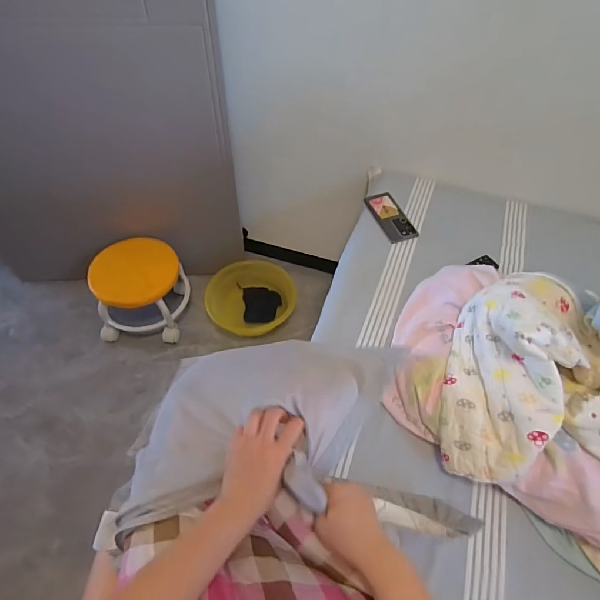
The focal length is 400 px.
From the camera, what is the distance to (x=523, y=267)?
35.08 inches

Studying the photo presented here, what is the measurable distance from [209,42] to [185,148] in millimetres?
339

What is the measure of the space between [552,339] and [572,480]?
7.51 inches

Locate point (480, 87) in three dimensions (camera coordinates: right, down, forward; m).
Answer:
(0.542, -0.635, 1.192)

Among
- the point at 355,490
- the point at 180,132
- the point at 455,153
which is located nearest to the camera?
the point at 355,490

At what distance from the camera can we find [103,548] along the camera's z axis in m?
0.545

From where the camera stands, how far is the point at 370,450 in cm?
64.8

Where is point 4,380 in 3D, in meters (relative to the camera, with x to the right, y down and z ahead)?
(-0.882, 0.241, 1.188)

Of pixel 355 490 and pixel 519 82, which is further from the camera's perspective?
pixel 519 82

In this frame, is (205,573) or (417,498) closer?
(205,573)

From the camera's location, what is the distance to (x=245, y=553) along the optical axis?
1.482ft

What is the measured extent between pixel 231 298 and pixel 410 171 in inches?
29.48

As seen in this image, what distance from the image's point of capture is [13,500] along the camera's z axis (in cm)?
100.7

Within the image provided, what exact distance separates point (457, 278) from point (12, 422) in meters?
1.236

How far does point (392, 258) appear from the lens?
90.8 centimetres

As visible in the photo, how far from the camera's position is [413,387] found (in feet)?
2.191

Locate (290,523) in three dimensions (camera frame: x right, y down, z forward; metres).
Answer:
(-0.011, 0.271, 0.484)

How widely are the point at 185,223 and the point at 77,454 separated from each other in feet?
2.361

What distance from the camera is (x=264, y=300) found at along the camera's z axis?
1.355 meters

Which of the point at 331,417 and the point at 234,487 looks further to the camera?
the point at 331,417

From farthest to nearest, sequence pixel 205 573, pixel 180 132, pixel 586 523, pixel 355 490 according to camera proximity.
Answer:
pixel 180 132 > pixel 586 523 > pixel 355 490 > pixel 205 573

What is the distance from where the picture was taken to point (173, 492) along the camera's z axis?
49.7 centimetres

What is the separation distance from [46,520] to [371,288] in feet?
3.167
